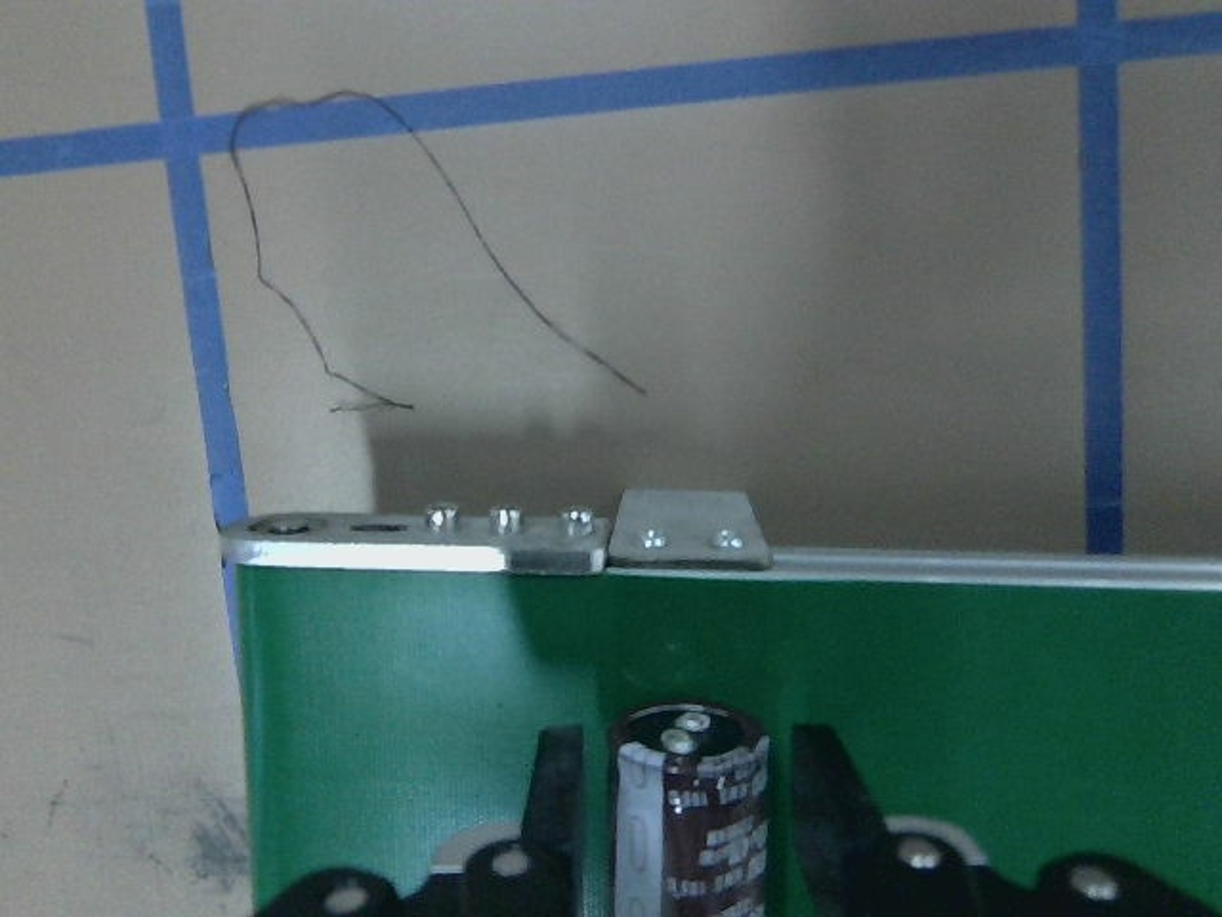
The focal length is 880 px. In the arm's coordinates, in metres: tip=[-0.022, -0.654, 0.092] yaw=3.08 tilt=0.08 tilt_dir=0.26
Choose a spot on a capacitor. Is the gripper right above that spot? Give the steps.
Capacitor: at (692, 833)
Where the gripper would land: (684, 778)
Error right in the picture ≈ 0.001 m
Error up in the picture ≈ -0.003 m
Picture right, in the arm's axes = (cos(yaw), sin(yaw)) = (cos(3.08), sin(3.08)) = (-0.998, 0.062)
Picture up, in the arm's axes = (-sin(yaw), cos(yaw)) = (-0.062, -0.998)
Move = error right · picture right + error up · picture up = 0.001 · (-0.998, 0.062) + (-0.003) · (-0.062, -0.998) = (-0.001, 0.003) m
New position = tip + move = (-0.022, -0.654) + (-0.001, 0.003) = (-0.023, -0.651) m
Distance to move = √((-0.001)² + 0.003²) = 0.003 m
Lined up (within 0.02 m)? 0.003 < 0.02, so yes
